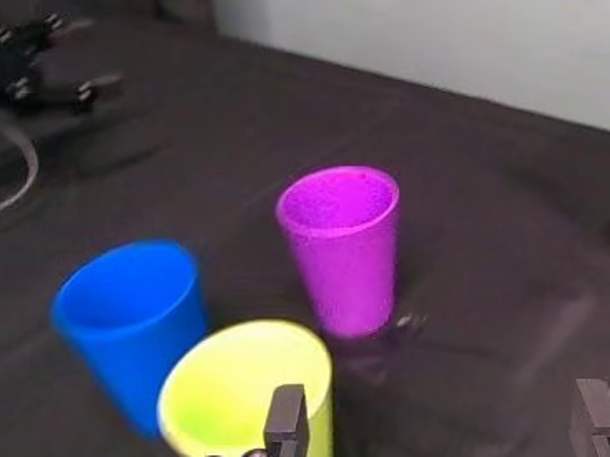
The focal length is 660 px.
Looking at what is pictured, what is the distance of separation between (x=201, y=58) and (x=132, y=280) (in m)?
0.499

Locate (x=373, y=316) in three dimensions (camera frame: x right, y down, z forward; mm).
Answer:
(39, 50, 371)

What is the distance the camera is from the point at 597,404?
15.9 cm

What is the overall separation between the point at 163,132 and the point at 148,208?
0.438 ft

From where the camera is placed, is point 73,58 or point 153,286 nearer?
point 153,286

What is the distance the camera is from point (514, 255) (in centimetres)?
41.4

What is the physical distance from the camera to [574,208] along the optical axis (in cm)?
44.2

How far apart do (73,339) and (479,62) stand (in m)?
0.755

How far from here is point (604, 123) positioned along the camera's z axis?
0.801 meters

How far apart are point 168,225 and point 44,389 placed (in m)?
0.157

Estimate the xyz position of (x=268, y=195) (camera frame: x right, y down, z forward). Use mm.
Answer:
(-27, -26, 524)

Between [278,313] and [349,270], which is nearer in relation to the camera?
[349,270]

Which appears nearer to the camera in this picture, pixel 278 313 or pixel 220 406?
pixel 220 406

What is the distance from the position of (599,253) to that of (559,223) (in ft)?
0.130

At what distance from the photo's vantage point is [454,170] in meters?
0.508

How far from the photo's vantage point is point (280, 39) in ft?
4.058

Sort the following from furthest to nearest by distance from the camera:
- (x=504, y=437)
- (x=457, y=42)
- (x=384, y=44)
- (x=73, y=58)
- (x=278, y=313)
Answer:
(x=384, y=44), (x=457, y=42), (x=73, y=58), (x=278, y=313), (x=504, y=437)

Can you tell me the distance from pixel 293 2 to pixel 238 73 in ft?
1.561

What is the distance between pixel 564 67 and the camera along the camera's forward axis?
2.646ft

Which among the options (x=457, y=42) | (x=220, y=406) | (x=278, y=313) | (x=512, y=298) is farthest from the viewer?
(x=457, y=42)

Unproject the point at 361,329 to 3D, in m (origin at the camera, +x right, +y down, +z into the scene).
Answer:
(0.033, 0.058, 0.376)

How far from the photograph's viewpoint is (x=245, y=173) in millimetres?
557

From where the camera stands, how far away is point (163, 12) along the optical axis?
3.485 ft
